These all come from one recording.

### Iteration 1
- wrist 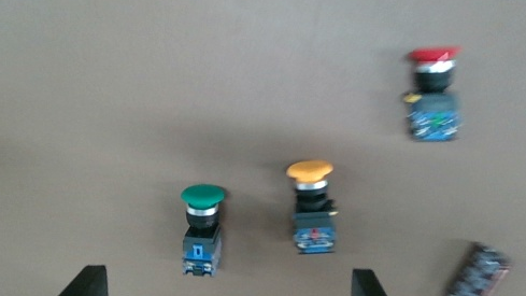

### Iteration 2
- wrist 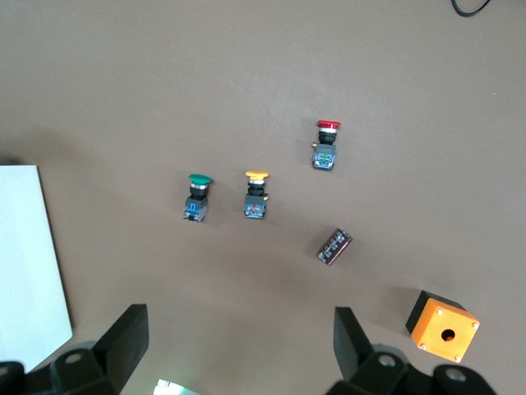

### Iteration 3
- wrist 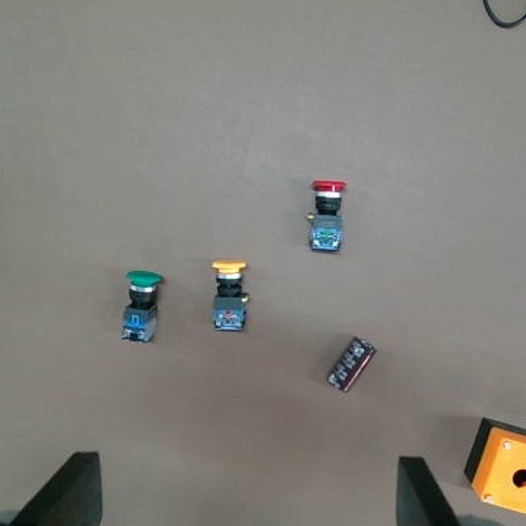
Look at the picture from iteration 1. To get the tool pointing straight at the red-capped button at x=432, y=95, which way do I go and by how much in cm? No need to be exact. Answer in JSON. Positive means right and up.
{"right_cm": 16, "up_cm": 6}
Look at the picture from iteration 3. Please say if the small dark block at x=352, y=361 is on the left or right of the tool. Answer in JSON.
{"answer": "right"}
